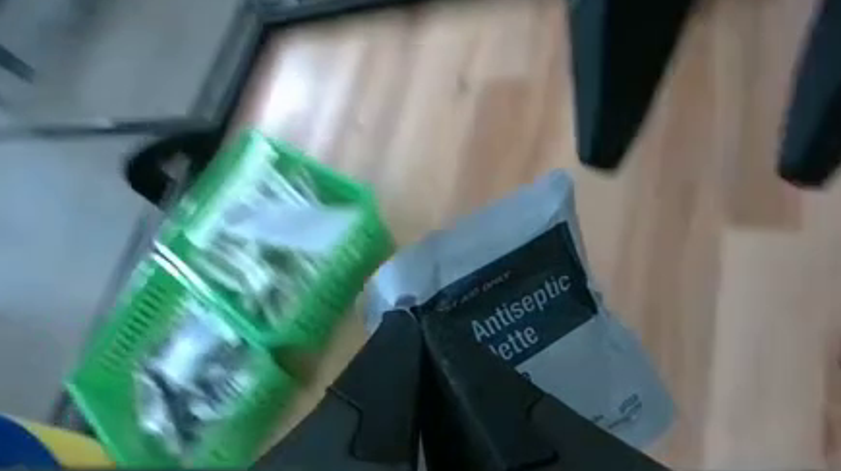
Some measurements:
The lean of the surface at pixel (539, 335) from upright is 38 deg.
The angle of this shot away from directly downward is 38 deg.
